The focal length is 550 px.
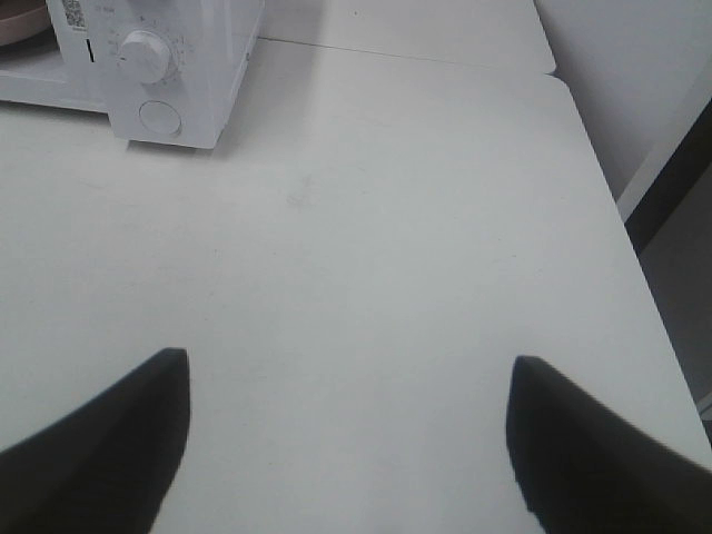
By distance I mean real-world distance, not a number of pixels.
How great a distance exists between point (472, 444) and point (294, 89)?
417 millimetres

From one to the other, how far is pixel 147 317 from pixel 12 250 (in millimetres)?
127

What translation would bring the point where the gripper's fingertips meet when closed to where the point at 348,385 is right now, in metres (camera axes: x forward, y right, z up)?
(0.262, -0.005, -0.064)

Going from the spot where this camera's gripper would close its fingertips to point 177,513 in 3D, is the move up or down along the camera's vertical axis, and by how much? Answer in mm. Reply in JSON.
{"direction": "down", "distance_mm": 121}

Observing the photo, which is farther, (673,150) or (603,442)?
(673,150)

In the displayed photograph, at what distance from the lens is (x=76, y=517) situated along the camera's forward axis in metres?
0.068

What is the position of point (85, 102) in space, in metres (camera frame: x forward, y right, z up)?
(0.485, -0.234, 0.125)

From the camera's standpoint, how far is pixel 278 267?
17.54 inches

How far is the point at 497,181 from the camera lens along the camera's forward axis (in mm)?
541

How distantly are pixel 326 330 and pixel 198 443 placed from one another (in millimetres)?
115

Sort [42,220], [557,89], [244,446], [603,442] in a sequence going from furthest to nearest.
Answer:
[557,89] → [42,220] → [244,446] → [603,442]

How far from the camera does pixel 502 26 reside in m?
0.754

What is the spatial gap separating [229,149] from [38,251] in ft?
0.616

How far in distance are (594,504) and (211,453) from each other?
29.9 centimetres

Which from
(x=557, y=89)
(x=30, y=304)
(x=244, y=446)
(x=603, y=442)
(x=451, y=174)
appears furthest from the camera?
(x=557, y=89)

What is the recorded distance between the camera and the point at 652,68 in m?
0.578

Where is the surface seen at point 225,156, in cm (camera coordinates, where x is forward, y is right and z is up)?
(53.0, -12.4, 8.6)

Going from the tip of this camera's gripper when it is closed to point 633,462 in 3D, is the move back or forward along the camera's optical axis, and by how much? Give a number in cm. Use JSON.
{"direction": "back", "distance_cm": 4.0}

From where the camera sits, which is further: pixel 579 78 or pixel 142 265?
pixel 579 78

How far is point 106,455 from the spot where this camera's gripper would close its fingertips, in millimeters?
55

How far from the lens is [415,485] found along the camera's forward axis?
0.342 meters

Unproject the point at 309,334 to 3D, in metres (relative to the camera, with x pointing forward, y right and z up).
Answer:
(0.407, -0.034, -0.064)

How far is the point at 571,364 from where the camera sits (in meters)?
0.411

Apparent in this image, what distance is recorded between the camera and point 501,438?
0.367 metres

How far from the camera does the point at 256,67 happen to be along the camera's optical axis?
63.3 centimetres

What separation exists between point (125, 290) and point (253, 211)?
0.406ft

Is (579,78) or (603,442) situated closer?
(603,442)
